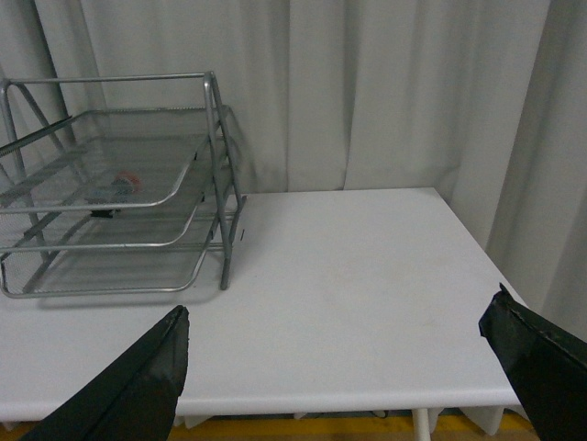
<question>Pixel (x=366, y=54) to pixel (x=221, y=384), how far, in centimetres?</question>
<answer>roughly 54.0 centimetres</answer>
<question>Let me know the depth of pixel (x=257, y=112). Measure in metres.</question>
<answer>roughly 0.660 metres</answer>
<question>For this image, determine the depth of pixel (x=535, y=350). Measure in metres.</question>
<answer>roughly 0.081 metres</answer>
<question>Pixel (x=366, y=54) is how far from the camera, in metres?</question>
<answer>roughly 0.605 metres</answer>
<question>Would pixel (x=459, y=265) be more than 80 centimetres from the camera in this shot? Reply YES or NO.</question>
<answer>NO</answer>
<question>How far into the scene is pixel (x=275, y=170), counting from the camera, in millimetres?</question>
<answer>roughly 725 millimetres</answer>
